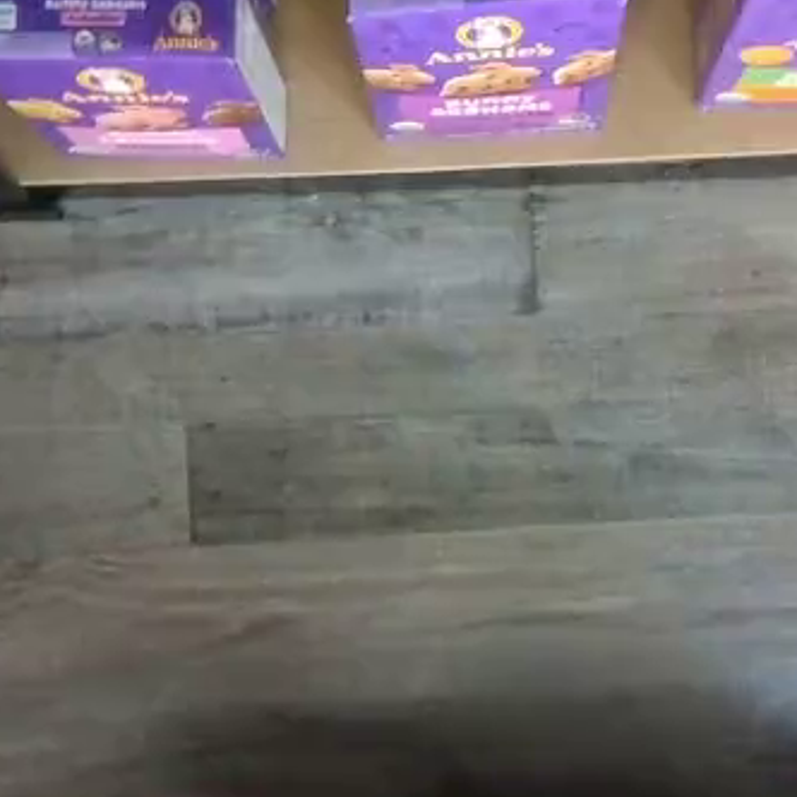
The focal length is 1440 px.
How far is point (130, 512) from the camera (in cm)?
97.0
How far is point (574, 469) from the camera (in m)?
0.96
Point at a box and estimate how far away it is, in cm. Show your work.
Position in the image: (486, 27)
Edge pixels: (354, 34), (622, 19)
Size in the image = sqrt((622 - 354)^2 + (34 - 19)^2) = 268 px
True size: about 13.7 cm
Depth = focal length * true size / size in the image = 1440 * 13.7 / 268 = 73.6 cm
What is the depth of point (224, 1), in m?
0.72
